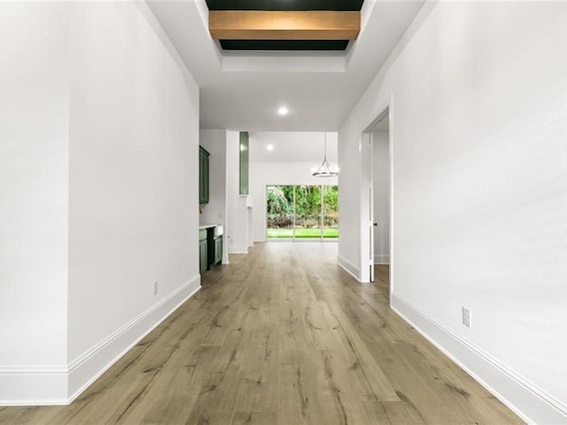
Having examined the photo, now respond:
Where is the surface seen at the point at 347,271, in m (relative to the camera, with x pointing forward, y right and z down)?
(6.01, 1.10, 1.01)

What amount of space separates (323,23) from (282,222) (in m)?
10.1

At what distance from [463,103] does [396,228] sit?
156 cm

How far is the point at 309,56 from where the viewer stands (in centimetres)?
410

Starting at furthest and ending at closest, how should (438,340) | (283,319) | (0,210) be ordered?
(283,319), (438,340), (0,210)

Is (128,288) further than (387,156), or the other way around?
(387,156)

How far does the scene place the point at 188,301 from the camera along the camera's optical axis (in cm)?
396

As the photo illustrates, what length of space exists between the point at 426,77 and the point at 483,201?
1.30 metres

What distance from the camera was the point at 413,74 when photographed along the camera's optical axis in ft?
10.1

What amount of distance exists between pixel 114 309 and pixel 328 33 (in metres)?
3.02

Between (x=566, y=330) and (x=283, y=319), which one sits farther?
(x=283, y=319)

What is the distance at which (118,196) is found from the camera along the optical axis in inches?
94.4

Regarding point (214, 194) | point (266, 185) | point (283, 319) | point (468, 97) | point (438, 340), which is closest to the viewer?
point (468, 97)

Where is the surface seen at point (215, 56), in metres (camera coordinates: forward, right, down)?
(3.79, -0.72, -1.66)

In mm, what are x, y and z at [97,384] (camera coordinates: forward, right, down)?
(2028, -1049, 971)

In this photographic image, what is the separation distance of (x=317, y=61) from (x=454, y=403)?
142 inches

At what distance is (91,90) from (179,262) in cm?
214

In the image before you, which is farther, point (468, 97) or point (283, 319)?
point (283, 319)

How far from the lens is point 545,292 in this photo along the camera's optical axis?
153 cm

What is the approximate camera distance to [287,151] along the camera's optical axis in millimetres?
11921

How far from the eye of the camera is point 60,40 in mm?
1864

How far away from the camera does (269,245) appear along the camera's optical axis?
11.4m

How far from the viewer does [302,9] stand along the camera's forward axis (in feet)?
11.3
